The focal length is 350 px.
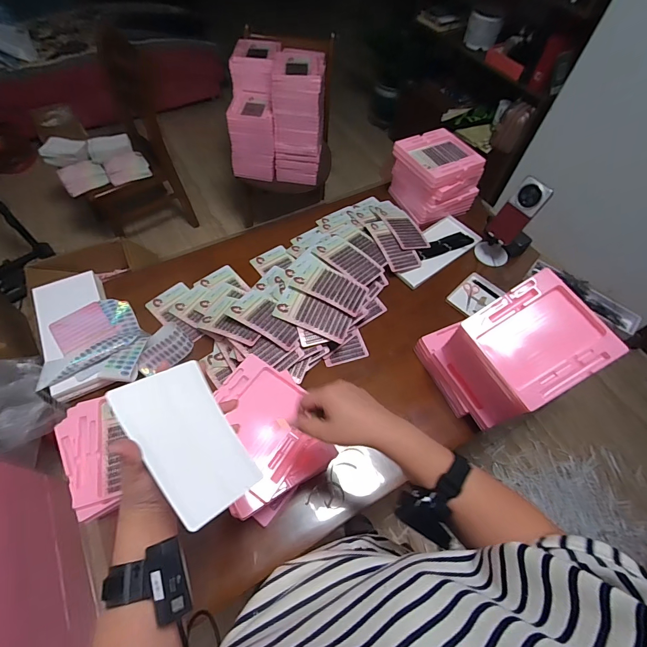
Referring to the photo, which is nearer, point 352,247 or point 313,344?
point 313,344

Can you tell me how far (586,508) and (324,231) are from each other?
1.524 meters

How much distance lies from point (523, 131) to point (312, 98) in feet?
4.056

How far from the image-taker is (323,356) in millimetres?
852

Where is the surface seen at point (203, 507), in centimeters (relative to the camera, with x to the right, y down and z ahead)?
(-12.1, 18.6, 35.9)

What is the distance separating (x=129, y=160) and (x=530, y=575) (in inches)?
79.55

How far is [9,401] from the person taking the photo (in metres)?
1.359

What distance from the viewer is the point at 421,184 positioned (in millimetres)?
1048

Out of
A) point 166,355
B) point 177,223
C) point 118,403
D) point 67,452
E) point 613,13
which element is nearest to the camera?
point 118,403

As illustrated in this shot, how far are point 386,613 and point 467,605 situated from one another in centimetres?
6.4

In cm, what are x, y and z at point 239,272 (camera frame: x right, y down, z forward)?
(-23.0, -13.9, 97.6)

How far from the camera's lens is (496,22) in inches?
74.20

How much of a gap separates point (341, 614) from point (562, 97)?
2.244 m

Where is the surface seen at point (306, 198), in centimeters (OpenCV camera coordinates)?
(-9.1, -66.8, 189.6)

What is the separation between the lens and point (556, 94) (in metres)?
1.717

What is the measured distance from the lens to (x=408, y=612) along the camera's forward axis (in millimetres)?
281

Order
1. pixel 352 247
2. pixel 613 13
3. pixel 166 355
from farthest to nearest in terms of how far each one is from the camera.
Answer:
1. pixel 613 13
2. pixel 352 247
3. pixel 166 355

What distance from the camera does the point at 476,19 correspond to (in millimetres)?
1935

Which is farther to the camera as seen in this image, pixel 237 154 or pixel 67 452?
pixel 237 154

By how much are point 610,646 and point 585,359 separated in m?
0.493

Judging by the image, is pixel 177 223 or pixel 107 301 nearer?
pixel 107 301

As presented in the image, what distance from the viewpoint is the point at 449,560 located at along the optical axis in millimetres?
345

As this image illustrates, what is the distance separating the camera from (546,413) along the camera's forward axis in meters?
1.623
